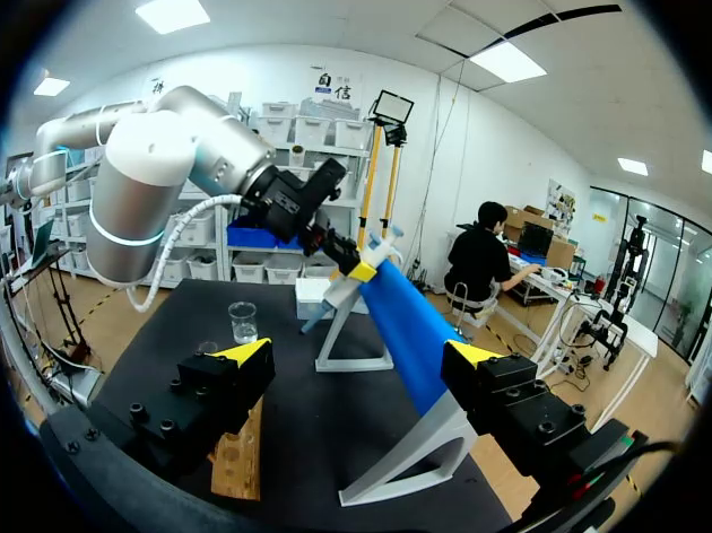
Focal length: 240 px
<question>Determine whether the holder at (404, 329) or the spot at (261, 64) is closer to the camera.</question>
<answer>holder at (404, 329)</answer>
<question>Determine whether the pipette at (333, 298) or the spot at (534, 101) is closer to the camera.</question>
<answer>pipette at (333, 298)</answer>
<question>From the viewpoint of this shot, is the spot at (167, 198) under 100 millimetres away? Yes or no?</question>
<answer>No.</answer>
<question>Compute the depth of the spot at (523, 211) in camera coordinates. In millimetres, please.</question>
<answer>2466</answer>
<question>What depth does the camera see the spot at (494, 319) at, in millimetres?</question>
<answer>2227</answer>
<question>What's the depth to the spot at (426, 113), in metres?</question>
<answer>2.172</answer>
